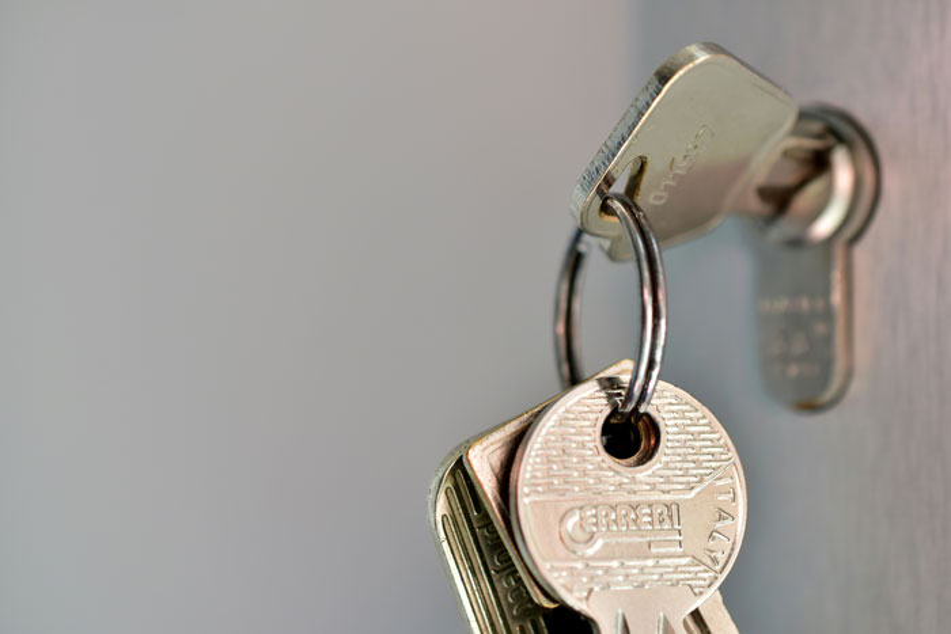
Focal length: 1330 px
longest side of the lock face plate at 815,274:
35 millimetres
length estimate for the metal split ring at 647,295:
19 millimetres
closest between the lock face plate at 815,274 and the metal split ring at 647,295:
The metal split ring
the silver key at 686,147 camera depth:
128 millimetres
